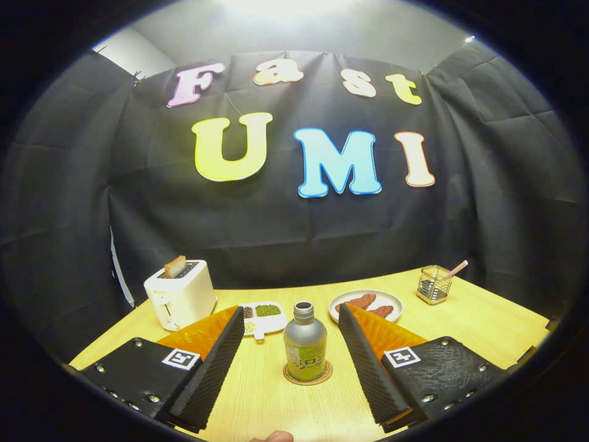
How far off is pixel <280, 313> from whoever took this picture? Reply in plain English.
The range from the camera to pixel <280, 313> is 44.3 centimetres.
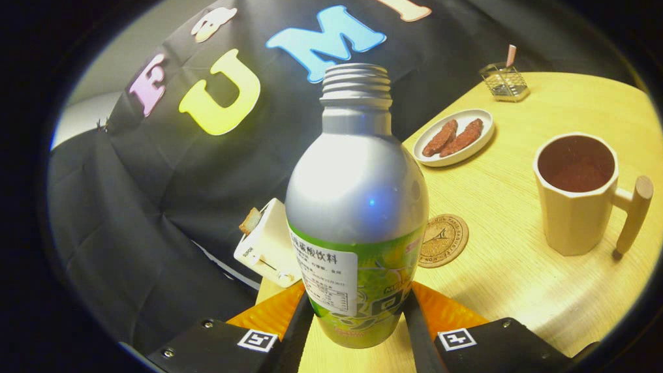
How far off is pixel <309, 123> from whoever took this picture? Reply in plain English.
The range from the camera to pixel <309, 123> is 64.0 centimetres.
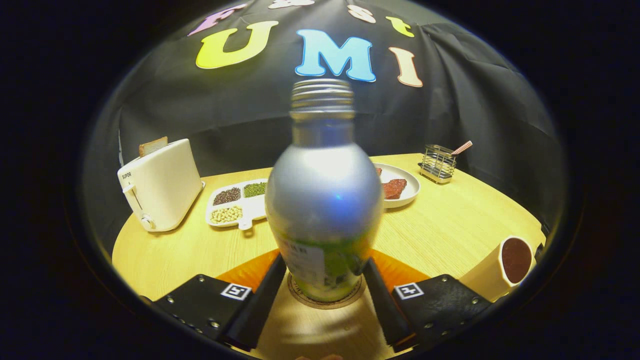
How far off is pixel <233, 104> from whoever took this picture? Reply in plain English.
The range from the camera to pixel <233, 104> is 42.6 centimetres.
